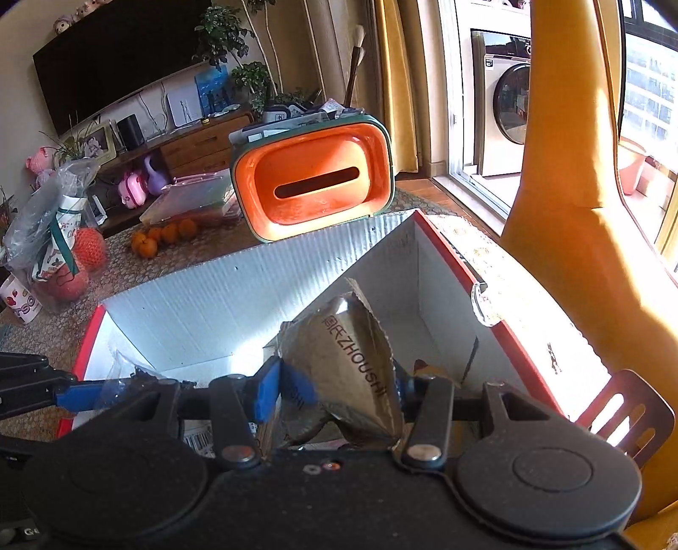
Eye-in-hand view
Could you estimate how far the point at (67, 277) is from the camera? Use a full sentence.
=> The distance from the camera to the point at (67, 277) is 15.8 inches.
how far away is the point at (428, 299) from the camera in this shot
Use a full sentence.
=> The camera is separated from the point at (428, 299) by 10.1 inches.
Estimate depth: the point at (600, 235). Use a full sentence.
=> The camera is separated from the point at (600, 235) by 12.7 inches.
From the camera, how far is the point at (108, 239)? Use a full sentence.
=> The camera is separated from the point at (108, 239) by 23.0 inches.
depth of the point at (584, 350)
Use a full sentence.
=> The z-distance from the camera to the point at (584, 350) is 8.7 inches.
